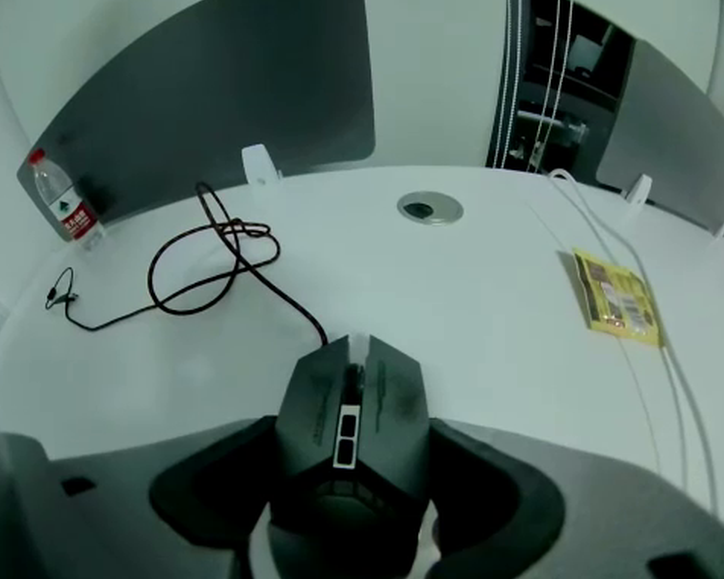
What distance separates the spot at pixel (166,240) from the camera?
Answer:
Its depth is about 23.1 centimeters.
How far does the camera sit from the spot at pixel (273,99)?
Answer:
I'd estimate 21.1 centimeters.
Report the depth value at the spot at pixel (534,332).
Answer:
Close to 12.6 centimeters.
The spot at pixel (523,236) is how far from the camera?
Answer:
18.9 centimeters, roughly.
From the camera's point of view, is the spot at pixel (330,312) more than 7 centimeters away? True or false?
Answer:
true
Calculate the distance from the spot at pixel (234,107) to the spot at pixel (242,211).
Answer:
Best guess: 13.1 centimeters.
